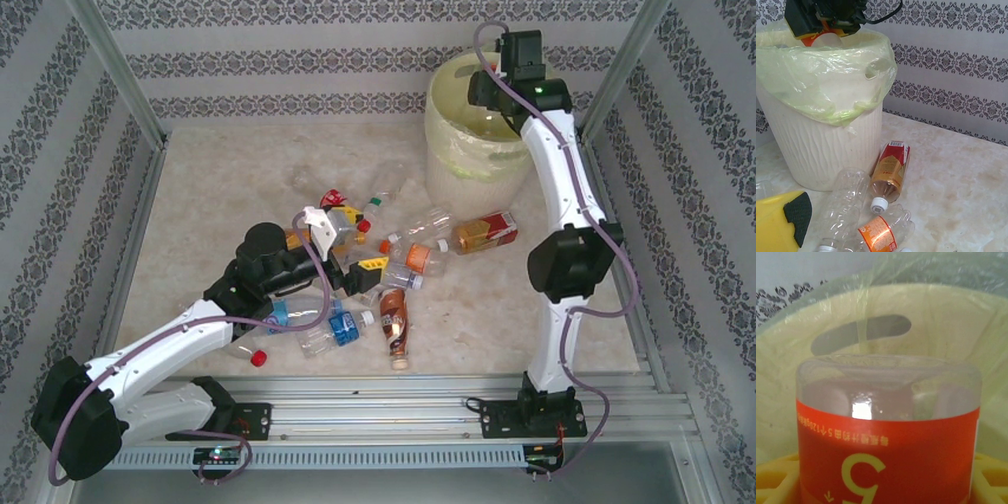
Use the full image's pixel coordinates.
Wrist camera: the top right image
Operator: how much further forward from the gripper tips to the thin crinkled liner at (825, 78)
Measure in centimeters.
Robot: Approximately 23.4 centimeters.
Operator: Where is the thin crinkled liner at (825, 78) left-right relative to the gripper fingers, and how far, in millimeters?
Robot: 129 millimeters to the left.
